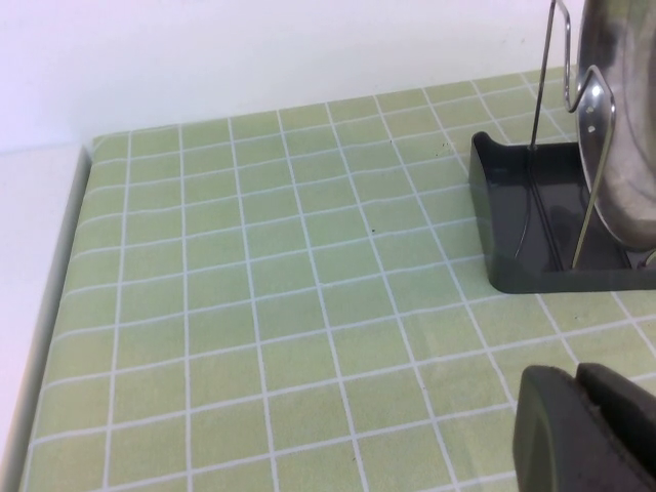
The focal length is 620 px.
Operator: What distance is pixel (409, 237) from the camera at? Use centimeters. Tell me briefly.
Robot: Depth: 48.2 centimeters.
Operator: Need the closer of pixel (103, 208) and pixel (359, 402) to the camera. Tell me briefly.
Robot: Pixel (359, 402), by the look of it.
Operator: Is pixel (310, 202) or is pixel (292, 305) the farther one from the camera? Tell me briefly.
Robot: Probably pixel (310, 202).
Operator: Farther one, pixel (345, 116) or pixel (69, 473)? Tell me briefly.
Robot: Pixel (345, 116).
Operator: Pixel (103, 208) from pixel (310, 202), distance? Use centimeters. Tell me briefly.
Robot: Close to 18.2 centimeters.
Operator: Give the 3D distance separating pixel (345, 116) and pixel (69, 473). Use centimeters. Tell me briefly.
Robot: roughly 39.5 centimeters
